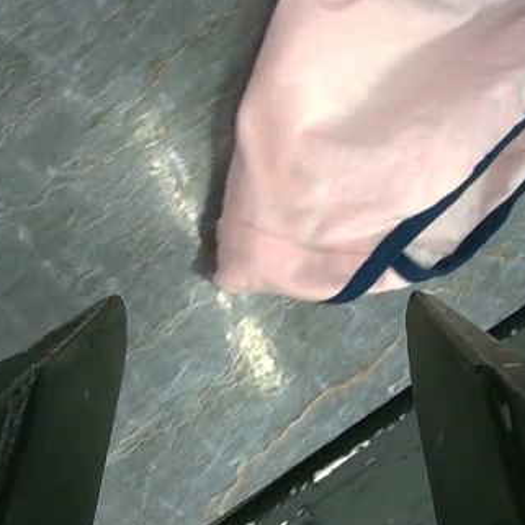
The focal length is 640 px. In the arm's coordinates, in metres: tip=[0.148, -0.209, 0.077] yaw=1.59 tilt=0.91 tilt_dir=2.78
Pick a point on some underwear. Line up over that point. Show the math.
Underwear: at (432, 43)
Where the gripper would land: (176, 279)
Error right in the picture ≈ 0.090 m
Error up in the picture ≈ 0.082 m
Picture right, in the arm's axes = (cos(yaw), sin(yaw)) = (cos(1.59), sin(1.59)) = (-0.019, 1.000)
Picture up, in the arm's axes = (-sin(yaw), cos(yaw)) = (-1.000, -0.019)
Move = error right × picture right + error up × picture up = 0.090 × (-0.019, 1.000) + 0.082 × (-1.000, -0.019) = (-0.084, 0.088) m
Goal = tip + move = (0.148, -0.209) + (-0.084, 0.088) = (0.064, -0.121) m
Length of the move = √((-0.084)² + 0.088²) = 0.122 m
Already lined up (within 0.02 m)? 0.122 ≥ 0.02, so no
